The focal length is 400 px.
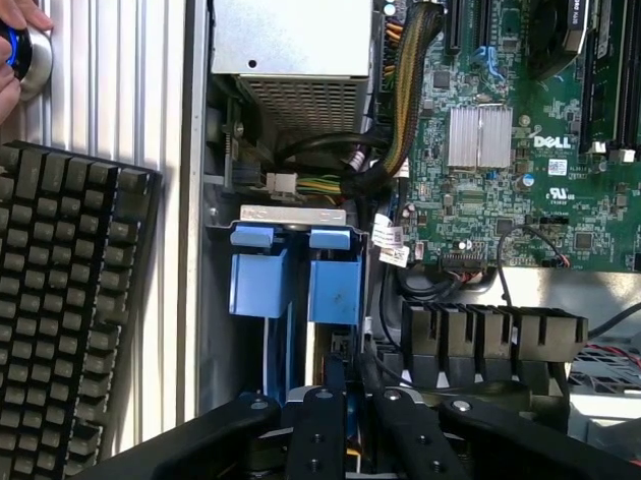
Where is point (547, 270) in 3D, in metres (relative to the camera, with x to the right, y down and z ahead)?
(0.176, 0.023, 0.307)

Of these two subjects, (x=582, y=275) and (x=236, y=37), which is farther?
(x=582, y=275)

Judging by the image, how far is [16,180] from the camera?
31.1cm

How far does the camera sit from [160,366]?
346 millimetres

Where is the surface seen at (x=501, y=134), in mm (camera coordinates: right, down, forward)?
(129, -75, 286)

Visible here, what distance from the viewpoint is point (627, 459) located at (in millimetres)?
182

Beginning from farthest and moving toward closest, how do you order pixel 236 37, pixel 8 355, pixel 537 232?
pixel 8 355 → pixel 537 232 → pixel 236 37

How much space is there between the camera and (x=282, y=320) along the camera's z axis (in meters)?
0.204

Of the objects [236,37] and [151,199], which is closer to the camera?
[236,37]

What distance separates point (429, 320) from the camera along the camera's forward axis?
23.1cm

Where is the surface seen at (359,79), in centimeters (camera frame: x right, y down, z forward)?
(1.5, -6.3, 15.7)

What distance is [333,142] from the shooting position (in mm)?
221

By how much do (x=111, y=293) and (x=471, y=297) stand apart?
0.917 ft

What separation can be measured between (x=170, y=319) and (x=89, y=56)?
234 mm

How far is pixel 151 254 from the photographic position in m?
0.338

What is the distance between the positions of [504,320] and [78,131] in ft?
1.177

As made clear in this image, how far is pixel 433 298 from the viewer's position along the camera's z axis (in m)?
0.289

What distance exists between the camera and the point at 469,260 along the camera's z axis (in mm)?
298

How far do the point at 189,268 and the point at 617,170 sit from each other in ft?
1.008

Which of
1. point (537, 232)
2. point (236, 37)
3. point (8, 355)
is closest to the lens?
point (236, 37)

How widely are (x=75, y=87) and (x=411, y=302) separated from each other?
1.070 ft

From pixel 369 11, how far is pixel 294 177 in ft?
0.306

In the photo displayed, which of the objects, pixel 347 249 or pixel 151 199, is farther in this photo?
pixel 151 199
